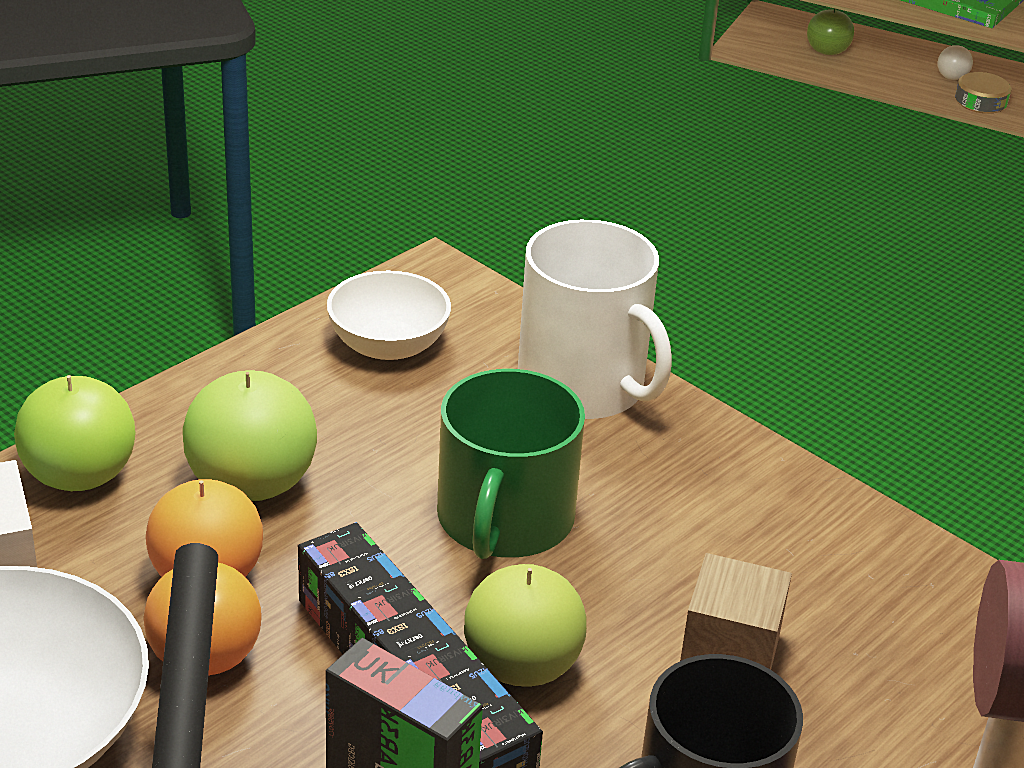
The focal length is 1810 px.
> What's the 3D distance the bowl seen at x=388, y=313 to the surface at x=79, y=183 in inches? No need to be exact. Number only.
57
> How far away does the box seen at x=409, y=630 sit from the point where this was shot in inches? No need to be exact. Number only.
38
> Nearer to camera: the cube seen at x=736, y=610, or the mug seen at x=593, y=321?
cube
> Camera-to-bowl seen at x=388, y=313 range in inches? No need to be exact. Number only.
50
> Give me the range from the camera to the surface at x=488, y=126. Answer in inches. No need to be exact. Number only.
110
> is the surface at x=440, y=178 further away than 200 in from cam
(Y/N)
N
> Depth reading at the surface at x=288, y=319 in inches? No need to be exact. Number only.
50
